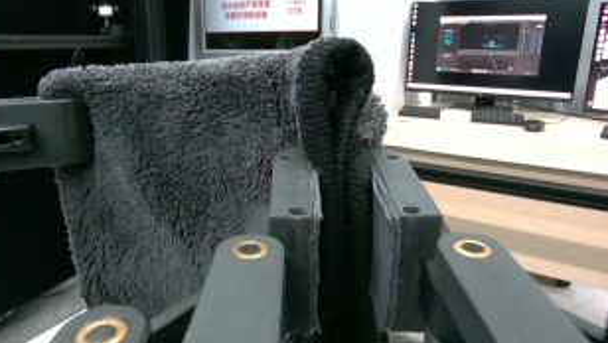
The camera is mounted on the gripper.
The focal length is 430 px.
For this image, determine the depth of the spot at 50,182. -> around 153.7 cm
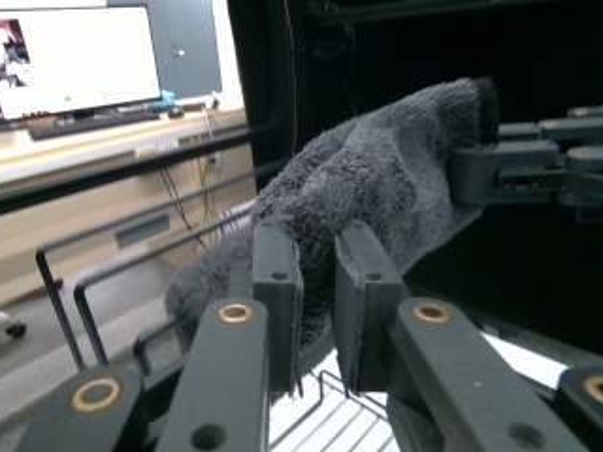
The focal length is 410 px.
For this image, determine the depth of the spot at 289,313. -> around 8.3 cm
